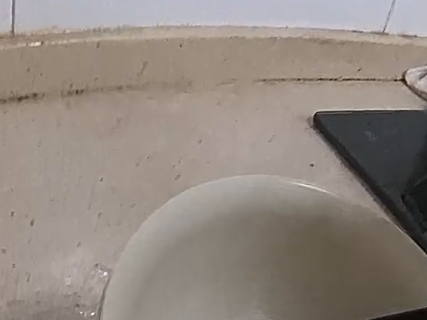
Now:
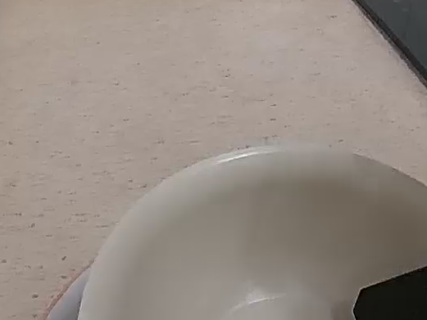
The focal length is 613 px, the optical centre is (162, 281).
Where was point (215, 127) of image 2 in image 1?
out of view
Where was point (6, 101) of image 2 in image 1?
out of view
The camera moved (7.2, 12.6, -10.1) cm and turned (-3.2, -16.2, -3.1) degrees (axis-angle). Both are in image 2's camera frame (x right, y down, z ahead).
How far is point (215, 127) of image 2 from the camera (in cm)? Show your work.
Match in image 1: out of view, so can't triangulate
Estimated depth ≈ 35.5 cm
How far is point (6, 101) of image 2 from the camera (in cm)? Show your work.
Match in image 1: out of view, so can't triangulate
Estimated depth ≈ 38.3 cm
